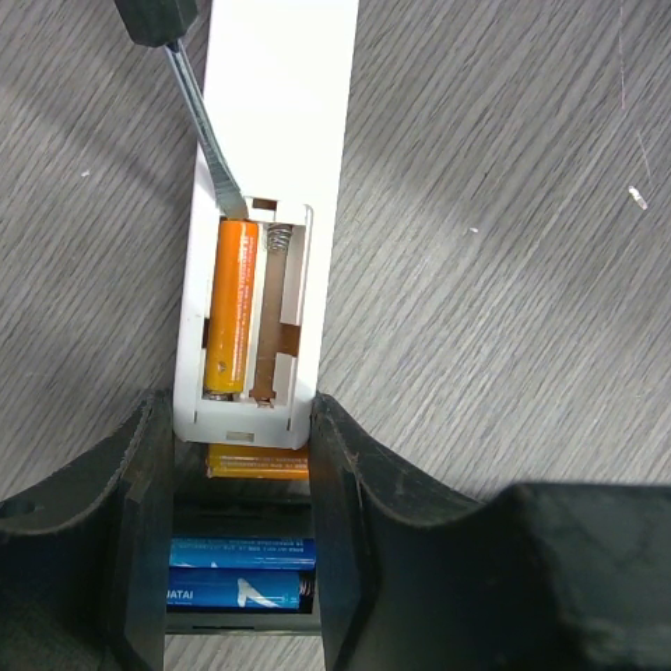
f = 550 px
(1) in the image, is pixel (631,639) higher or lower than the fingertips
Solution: lower
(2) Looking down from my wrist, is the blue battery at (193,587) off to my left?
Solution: yes
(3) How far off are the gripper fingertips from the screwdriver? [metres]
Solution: 0.092
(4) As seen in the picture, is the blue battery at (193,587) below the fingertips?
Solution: yes
